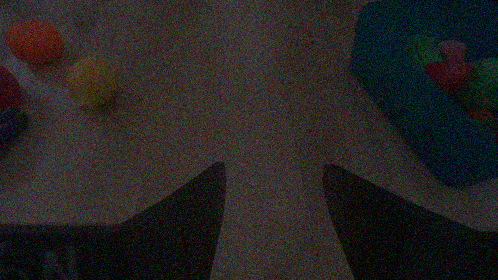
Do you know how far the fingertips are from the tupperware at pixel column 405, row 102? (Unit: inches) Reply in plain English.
Distance from the fingertips to the tupperware at pixel column 405, row 102: 7.1 inches.
